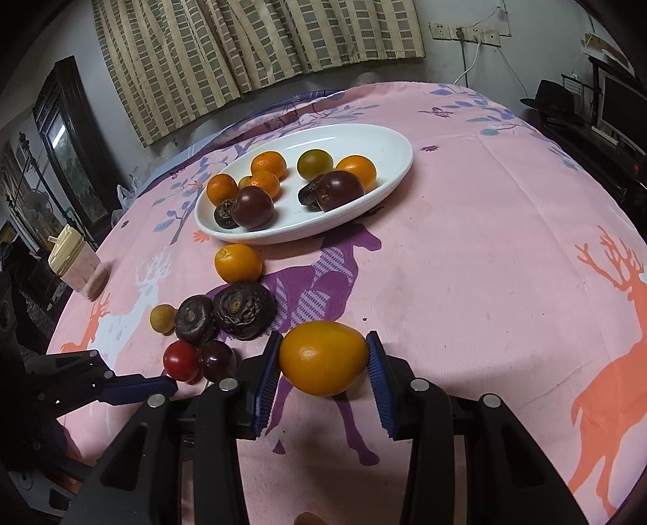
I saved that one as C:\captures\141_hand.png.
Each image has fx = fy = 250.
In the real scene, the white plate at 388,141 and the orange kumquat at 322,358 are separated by 27.5 centimeters, point to point.
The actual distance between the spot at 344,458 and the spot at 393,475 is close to 2.7 centimeters.
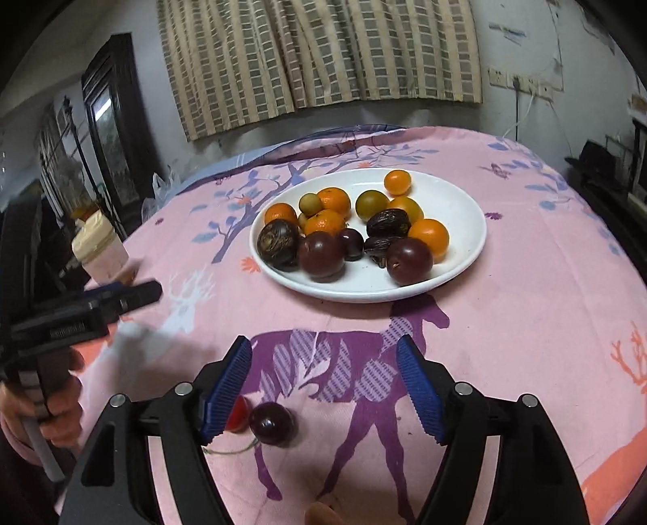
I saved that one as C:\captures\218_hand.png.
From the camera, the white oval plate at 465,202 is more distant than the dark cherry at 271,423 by 12.5 centimeters.
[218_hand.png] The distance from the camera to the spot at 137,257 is 36.3 centimeters.
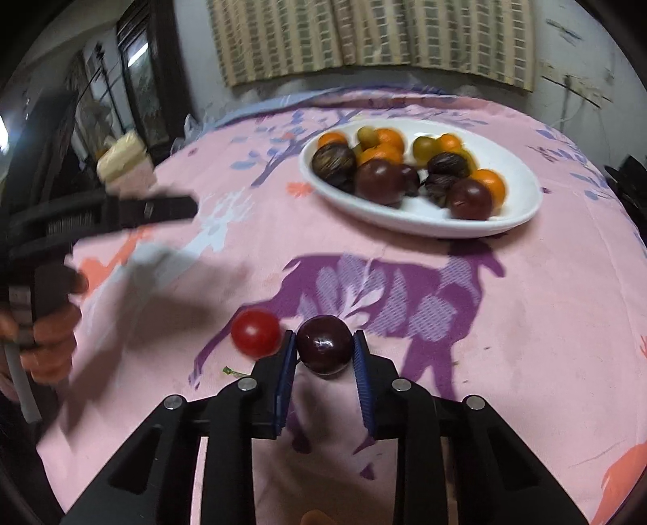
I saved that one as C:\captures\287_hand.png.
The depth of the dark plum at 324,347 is 11.2 centimeters.
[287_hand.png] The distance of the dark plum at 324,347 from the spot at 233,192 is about 23.7 centimeters.
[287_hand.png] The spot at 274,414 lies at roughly 6.8 centimeters from the camera.
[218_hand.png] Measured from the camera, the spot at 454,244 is 23.0 centimeters away.
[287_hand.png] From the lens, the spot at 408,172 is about 19.6 centimeters away.
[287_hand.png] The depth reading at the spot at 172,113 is 108.1 centimeters.
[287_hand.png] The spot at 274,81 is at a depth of 95.8 centimeters.
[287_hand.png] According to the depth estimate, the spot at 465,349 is 12.2 centimeters from the camera.
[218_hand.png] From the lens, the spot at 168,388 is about 17.2 centimeters away.
